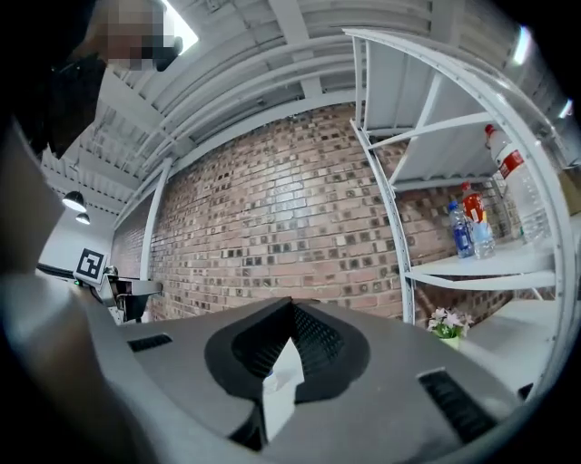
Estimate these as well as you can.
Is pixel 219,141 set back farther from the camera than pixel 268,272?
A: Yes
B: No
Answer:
A
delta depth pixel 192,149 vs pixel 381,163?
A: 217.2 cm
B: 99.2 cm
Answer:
B
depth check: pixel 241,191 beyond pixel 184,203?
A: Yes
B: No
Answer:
B
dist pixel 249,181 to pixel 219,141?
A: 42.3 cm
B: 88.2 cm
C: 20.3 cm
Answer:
B
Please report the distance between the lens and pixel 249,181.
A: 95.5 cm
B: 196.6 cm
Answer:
A
